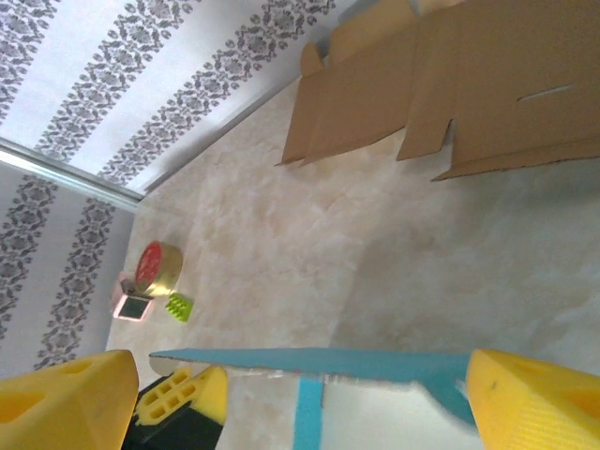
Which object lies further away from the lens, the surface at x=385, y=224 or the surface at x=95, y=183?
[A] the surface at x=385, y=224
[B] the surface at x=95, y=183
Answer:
B
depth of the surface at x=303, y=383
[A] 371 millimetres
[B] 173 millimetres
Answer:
A
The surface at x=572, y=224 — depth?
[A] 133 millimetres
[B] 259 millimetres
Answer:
B
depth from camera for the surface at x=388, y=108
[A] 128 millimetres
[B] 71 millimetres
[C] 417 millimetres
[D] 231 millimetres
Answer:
C
